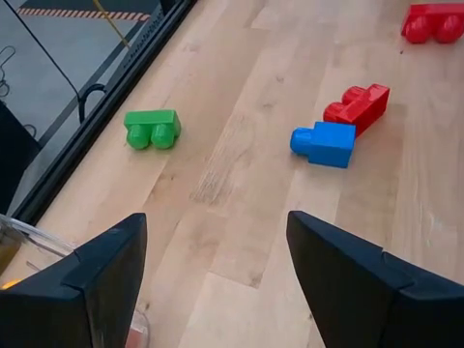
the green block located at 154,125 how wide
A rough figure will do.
That'd be about 40 millimeters.
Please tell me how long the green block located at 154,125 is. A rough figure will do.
Around 63 millimeters, longest side.
